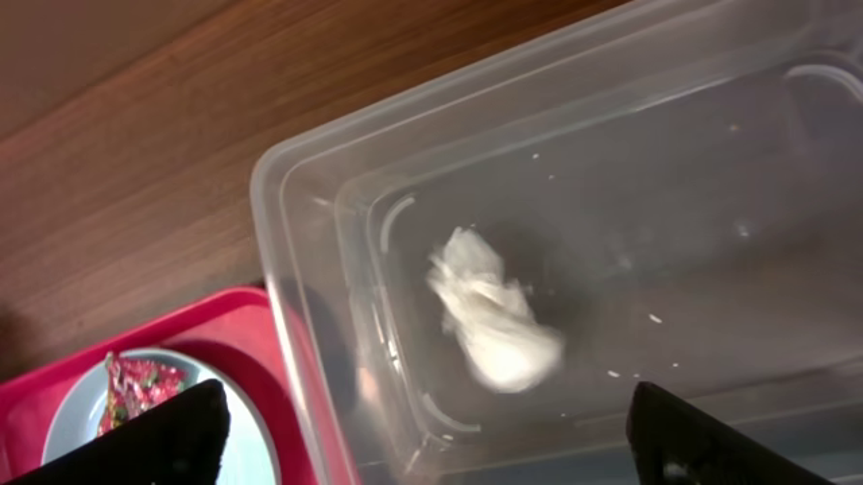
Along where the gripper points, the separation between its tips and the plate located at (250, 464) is 12.2 cm.
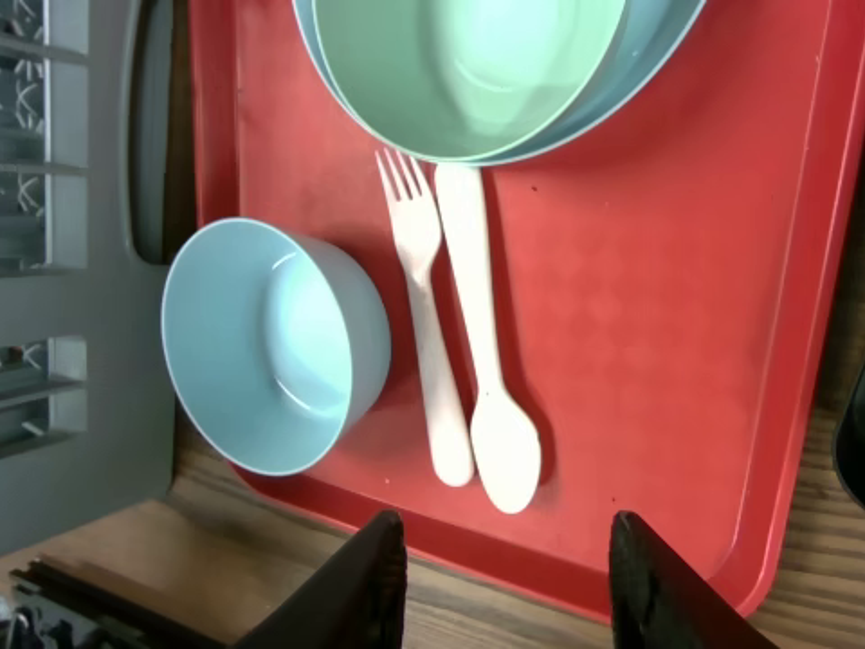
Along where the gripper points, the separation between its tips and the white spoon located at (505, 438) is 14.4 cm.
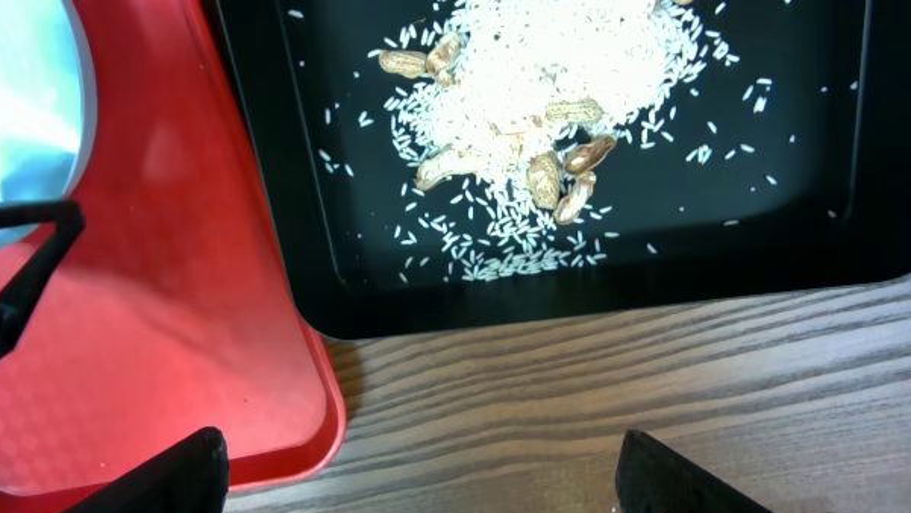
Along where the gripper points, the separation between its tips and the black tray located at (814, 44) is 15.6 cm.
